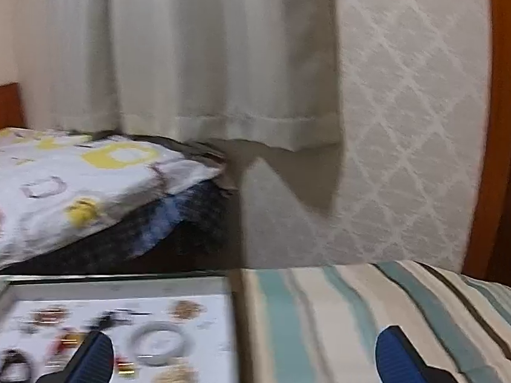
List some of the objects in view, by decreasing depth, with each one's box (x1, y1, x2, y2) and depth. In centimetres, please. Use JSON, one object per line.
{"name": "gold jewelry piece", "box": [171, 300, 204, 321], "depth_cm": 45.7}
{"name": "gold jewelry piece", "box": [32, 306, 68, 326], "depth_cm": 44.4}
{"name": "silver bracelet", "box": [129, 322, 190, 367], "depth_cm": 40.9}
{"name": "gold jewelry piece", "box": [58, 330, 83, 352], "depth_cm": 40.1}
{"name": "gold jewelry piece", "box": [114, 355, 137, 379], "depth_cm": 36.3}

